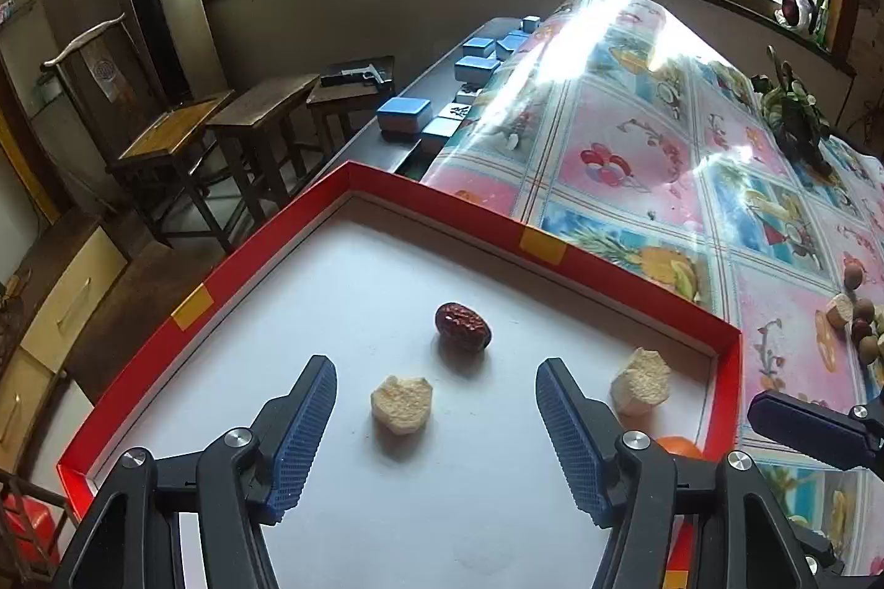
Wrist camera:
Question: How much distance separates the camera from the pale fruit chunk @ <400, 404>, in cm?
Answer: 15 centimeters.

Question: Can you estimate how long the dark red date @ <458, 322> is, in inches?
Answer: 1 inch.

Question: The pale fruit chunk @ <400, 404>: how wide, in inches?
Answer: 1 inch.

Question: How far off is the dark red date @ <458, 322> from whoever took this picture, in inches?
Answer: 7 inches.

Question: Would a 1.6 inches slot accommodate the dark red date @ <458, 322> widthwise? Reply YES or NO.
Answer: YES.

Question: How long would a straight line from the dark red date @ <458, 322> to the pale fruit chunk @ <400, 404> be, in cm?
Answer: 5 centimeters.

